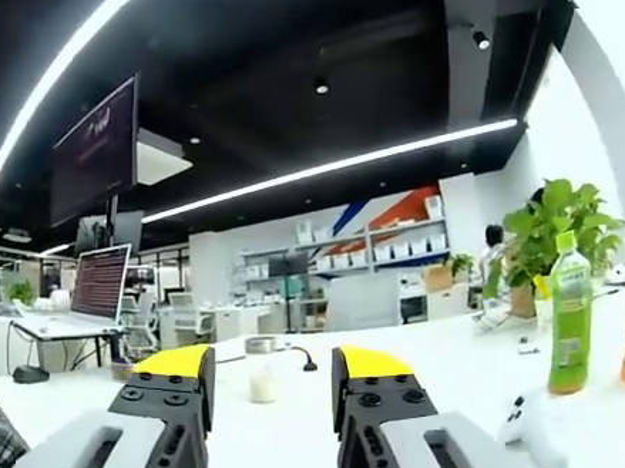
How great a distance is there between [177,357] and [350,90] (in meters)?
3.325

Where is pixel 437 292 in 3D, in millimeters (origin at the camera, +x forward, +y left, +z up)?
(2728, -1234, -580)

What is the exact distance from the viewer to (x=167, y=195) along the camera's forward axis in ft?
15.098

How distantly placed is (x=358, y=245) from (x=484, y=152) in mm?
2906

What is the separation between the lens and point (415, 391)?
3.01 inches

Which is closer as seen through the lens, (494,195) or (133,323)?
(133,323)

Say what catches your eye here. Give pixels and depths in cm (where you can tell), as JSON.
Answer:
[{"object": "potted plant", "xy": [555, 221]}, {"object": "pale-filled shaker bottle", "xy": [261, 376], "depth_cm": 48.6}, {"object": "white game controller", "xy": [534, 420]}, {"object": "table", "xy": [292, 455], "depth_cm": 28.6}, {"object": "green drink bottle", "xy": [570, 313]}, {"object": "laptop", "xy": [100, 285], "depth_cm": 74.6}]

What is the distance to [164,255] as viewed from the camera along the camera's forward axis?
5376 millimetres

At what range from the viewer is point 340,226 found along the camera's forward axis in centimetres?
570.9

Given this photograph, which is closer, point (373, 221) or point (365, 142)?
point (365, 142)

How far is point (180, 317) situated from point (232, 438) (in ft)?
12.837

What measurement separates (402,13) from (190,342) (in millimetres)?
4479

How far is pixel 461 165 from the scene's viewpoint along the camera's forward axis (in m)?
5.041

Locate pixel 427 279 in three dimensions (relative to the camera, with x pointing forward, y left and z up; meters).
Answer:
(2.879, -1.179, -0.472)

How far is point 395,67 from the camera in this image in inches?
104.58

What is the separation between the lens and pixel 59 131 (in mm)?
2411

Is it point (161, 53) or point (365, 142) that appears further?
point (365, 142)

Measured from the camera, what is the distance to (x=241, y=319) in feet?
11.530
